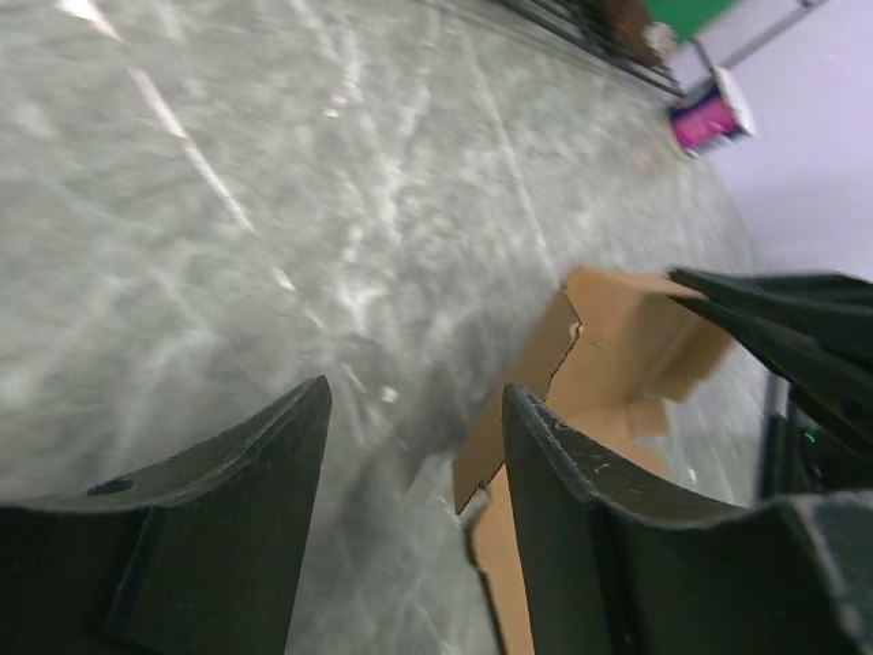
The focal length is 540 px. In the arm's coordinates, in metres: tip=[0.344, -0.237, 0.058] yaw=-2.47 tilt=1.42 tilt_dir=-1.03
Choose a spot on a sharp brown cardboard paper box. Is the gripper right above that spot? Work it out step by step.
Sharp brown cardboard paper box: pixel (617, 360)
Spot straight below the gripper: (332, 429)
Error right in the image ~ 0.129 m
Error up in the image ~ 0.053 m
Image right, in the arm's axes = (cos(yaw), sin(yaw)) = (cos(-2.47), sin(-2.47)) = (-0.783, -0.622)
Image up, in the arm's axes = (-sin(yaw), cos(yaw)) = (0.622, -0.783)
Move = error right * image right + error up * image up = 0.129 * (-0.783, -0.622) + 0.053 * (0.622, -0.783) = (-0.068, -0.122) m
New position = tip + move = (0.344, -0.237) + (-0.068, -0.122) = (0.276, -0.359) m
Distance to move = sqrt((-0.068)**2 + (-0.122)**2) = 0.140 m
Lined up (within 0.02 m)? 0.140 >= 0.02, so no
